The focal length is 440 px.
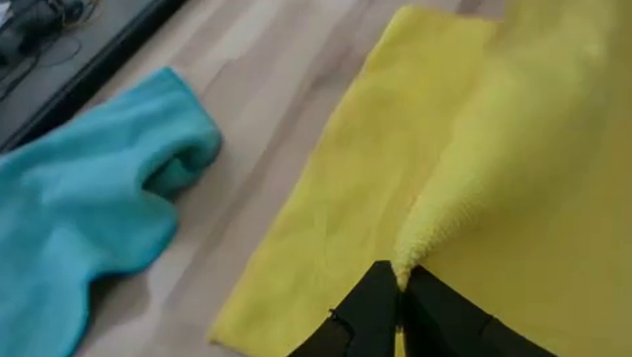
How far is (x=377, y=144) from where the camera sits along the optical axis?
292 mm

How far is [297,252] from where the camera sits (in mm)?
261

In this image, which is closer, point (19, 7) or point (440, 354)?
point (440, 354)

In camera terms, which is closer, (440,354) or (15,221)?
(440,354)

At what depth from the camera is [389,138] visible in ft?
0.959

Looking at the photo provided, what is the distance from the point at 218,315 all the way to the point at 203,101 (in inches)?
8.05

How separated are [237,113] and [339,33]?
0.117 m

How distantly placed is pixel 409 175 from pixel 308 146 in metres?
0.082

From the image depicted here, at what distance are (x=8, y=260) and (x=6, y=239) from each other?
0.063 feet

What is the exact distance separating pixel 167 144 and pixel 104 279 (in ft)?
0.322

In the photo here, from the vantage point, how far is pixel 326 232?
10.39 inches

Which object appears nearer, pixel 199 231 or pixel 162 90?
pixel 199 231

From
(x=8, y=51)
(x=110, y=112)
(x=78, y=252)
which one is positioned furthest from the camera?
(x=8, y=51)

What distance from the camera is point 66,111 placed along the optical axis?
436mm

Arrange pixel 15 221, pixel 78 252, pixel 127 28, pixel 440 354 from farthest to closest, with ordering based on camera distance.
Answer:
1. pixel 127 28
2. pixel 15 221
3. pixel 78 252
4. pixel 440 354

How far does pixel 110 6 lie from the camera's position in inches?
113.94

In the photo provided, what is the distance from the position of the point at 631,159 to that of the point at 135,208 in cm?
28.9

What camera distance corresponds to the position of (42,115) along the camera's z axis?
0.423m

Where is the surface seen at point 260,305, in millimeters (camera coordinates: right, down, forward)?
(-31, 72, 247)

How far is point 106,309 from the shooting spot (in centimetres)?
28.1

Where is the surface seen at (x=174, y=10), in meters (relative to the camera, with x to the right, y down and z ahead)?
(-0.157, -0.187, 0.514)

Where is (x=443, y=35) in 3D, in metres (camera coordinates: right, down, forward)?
(0.100, -0.111, 0.338)

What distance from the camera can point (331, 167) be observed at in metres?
0.294
